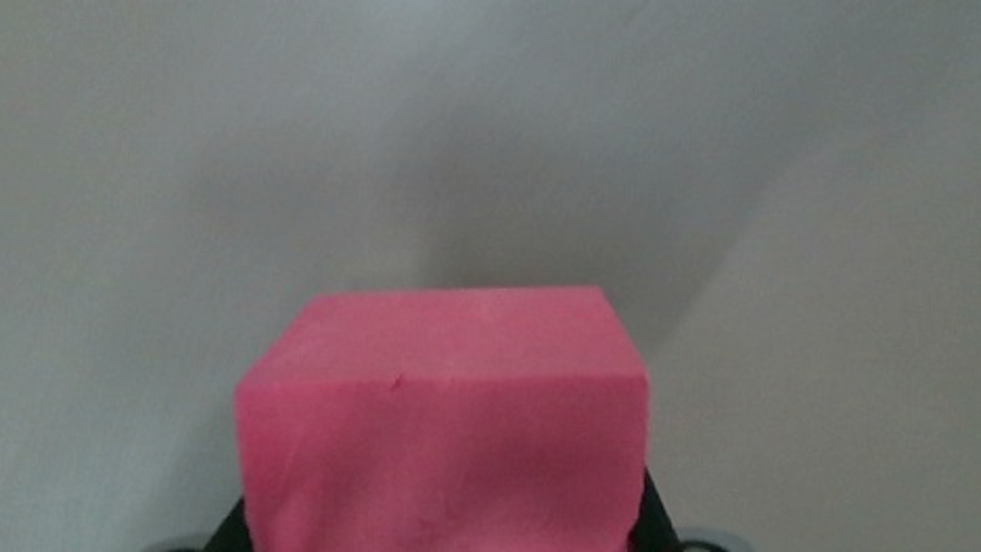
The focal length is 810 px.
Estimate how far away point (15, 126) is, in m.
0.207
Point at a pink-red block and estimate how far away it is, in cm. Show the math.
Pixel: (442, 444)
Edge pixels: (245, 487), (641, 487)
Span in the image = 641 - 245 = 396 px
Actual span: about 5.7 cm
Depth = focal length * actual span / span in the image = 810 * 5.7 / 396 = 11.7 cm
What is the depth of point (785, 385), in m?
0.236
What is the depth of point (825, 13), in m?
0.224
